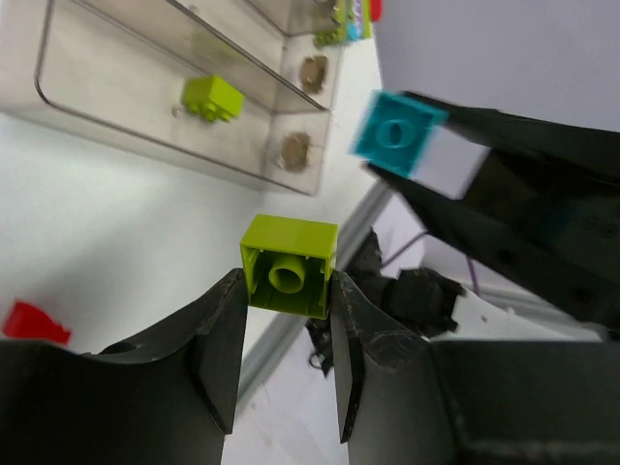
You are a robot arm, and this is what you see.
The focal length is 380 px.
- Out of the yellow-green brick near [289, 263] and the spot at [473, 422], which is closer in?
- The spot at [473, 422]
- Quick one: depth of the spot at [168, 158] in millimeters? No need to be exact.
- 267 mm
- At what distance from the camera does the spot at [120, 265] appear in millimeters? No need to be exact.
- 271 mm
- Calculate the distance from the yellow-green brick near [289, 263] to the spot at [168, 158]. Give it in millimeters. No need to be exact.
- 172 mm
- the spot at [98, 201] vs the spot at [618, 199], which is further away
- The spot at [98, 201]
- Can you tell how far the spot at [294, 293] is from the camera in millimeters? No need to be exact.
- 143 mm
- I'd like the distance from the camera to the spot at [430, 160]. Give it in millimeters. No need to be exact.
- 684 mm
